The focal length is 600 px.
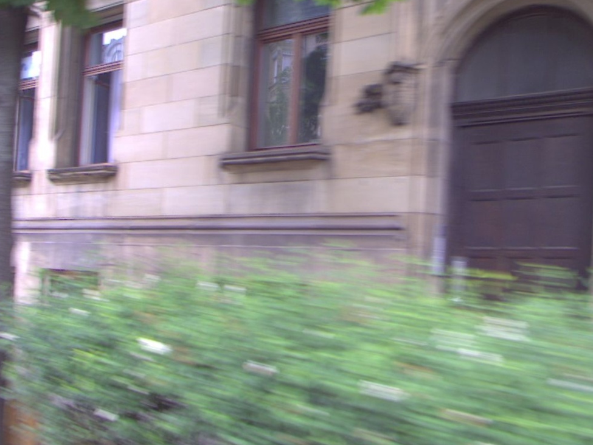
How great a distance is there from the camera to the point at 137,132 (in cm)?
718

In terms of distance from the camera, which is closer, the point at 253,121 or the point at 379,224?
the point at 379,224

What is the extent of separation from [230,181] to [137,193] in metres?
1.41

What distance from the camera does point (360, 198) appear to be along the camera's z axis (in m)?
5.38

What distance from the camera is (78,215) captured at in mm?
7630

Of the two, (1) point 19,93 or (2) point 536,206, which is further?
(2) point 536,206

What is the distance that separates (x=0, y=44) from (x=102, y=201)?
4325 mm

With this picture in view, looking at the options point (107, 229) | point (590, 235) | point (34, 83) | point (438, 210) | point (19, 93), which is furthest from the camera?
point (34, 83)

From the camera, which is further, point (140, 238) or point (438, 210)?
point (140, 238)

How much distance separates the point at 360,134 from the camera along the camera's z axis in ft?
17.8

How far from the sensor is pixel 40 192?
8183 mm

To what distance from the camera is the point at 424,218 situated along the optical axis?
5088 millimetres

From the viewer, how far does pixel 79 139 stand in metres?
8.28

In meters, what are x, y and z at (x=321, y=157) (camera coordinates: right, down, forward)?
(0.24, -0.56, 5.59)

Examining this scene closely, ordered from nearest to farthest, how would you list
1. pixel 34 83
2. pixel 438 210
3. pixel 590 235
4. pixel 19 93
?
pixel 19 93 < pixel 590 235 < pixel 438 210 < pixel 34 83

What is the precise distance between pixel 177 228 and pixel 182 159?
747 millimetres

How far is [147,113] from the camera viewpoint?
7128mm

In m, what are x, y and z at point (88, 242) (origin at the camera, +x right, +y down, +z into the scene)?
(-2.46, 0.24, 7.33)

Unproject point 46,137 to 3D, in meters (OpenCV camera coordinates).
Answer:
(-3.22, -1.04, 8.18)

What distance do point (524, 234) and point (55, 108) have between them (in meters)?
6.17

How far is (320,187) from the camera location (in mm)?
5632

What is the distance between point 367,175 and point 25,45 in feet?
9.53

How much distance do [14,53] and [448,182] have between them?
11.3 ft
